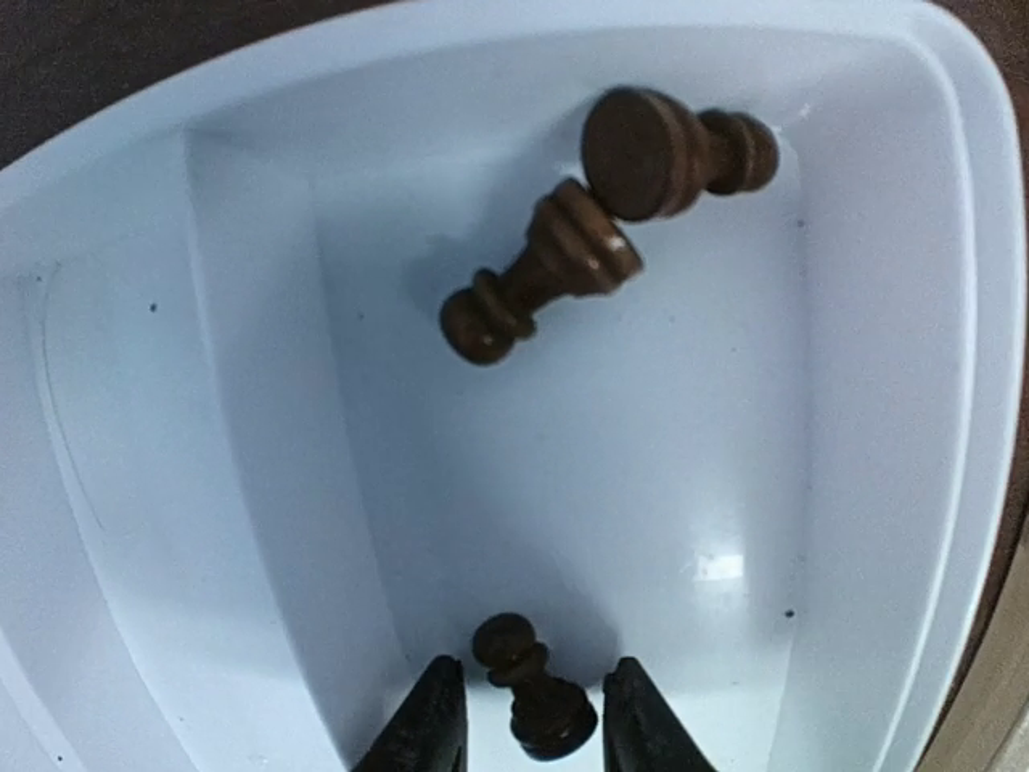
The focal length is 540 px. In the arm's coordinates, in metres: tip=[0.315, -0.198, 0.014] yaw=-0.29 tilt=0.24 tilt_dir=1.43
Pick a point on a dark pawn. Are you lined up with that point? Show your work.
Dark pawn: pixel (651, 153)
Spot straight below the gripper: (534, 682)
Error right in the image ≈ 0.013 m
Error up in the image ≈ 0.086 m
Image right, in the arm's axes = (cos(yaw), sin(yaw)) = (cos(-0.29), sin(-0.29)) = (0.958, -0.286)
Image up, in the arm's axes = (-sin(yaw), cos(yaw)) = (0.286, 0.958)
Move = error right × image right + error up × image up = 0.013 × (0.958, -0.286) + 0.086 × (0.286, 0.958) = (0.037, 0.079) m
New position = tip + move = (0.315, -0.198) + (0.037, 0.079) = (0.352, -0.119) m
Length of the move = √(0.037² + 0.079²) = 0.087 m
Lined up (within 0.02 m)? 0.087 ≥ 0.02, so no
